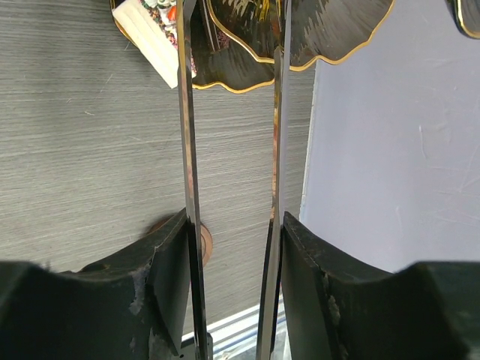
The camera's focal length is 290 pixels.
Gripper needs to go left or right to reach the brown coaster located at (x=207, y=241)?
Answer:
left
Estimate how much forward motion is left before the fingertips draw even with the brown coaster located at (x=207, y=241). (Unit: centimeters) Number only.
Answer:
9.6
